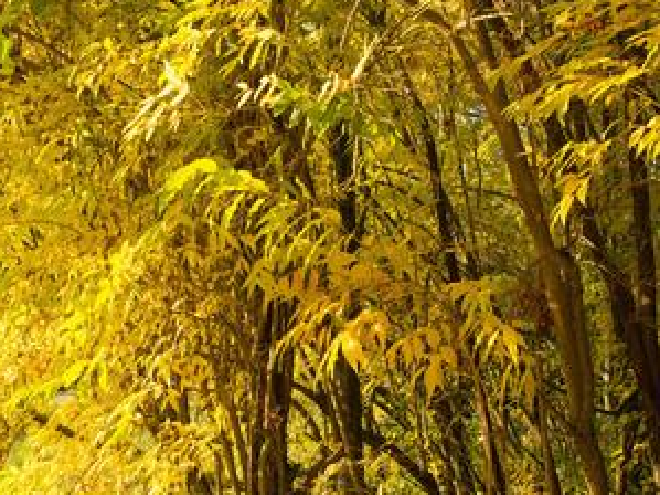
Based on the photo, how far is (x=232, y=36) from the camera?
7.77 feet

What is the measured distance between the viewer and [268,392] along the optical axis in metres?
2.75

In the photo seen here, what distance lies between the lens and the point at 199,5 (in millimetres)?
2036

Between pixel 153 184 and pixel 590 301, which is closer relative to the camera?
pixel 153 184

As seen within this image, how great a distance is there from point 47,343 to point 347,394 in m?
0.95

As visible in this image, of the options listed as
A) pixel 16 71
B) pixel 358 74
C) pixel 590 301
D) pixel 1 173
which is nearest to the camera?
pixel 358 74

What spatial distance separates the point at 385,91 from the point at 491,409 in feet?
2.80

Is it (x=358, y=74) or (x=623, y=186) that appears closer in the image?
(x=358, y=74)

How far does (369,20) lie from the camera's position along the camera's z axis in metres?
2.81

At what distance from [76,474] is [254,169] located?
125cm

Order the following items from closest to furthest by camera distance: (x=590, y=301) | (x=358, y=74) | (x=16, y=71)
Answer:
(x=358, y=74) < (x=16, y=71) < (x=590, y=301)

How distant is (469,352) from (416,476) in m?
1.33

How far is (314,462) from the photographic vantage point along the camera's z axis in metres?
3.43

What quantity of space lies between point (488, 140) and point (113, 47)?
46.3 inches

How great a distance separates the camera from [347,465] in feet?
9.00

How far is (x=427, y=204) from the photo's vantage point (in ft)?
9.51

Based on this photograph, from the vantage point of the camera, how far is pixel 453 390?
3.00 m

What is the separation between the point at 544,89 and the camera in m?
1.90

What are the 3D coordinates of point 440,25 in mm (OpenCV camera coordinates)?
(188, -382, 1770)

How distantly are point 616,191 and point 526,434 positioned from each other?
4.74ft

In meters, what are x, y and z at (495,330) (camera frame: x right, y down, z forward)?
(0.29, 0.15, 1.86)

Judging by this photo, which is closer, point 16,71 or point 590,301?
point 16,71

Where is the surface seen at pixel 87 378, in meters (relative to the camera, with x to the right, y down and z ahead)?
(-0.58, 0.32, 2.41)
